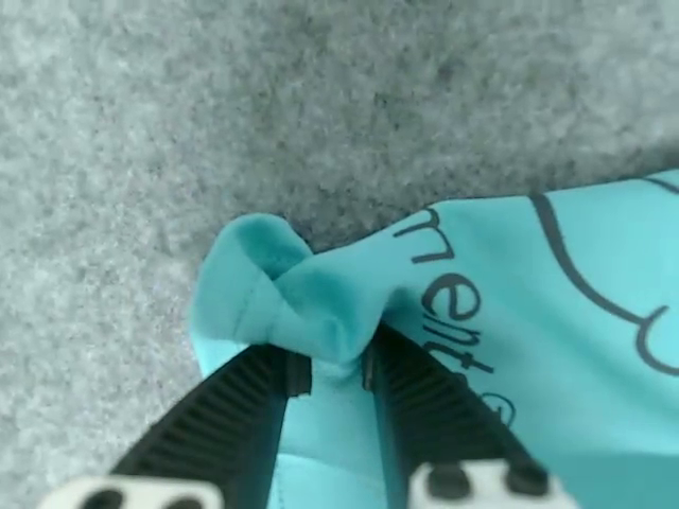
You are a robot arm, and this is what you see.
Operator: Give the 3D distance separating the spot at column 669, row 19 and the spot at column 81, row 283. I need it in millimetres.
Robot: 151 millimetres
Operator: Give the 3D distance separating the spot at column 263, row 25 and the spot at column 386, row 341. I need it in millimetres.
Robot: 76 millimetres
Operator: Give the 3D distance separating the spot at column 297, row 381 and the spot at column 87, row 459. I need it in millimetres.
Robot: 76 millimetres
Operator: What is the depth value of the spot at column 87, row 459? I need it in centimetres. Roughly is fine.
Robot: 14 centimetres
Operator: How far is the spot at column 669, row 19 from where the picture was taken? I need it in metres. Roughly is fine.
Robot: 0.10 metres
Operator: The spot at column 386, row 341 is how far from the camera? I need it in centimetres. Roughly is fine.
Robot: 11 centimetres
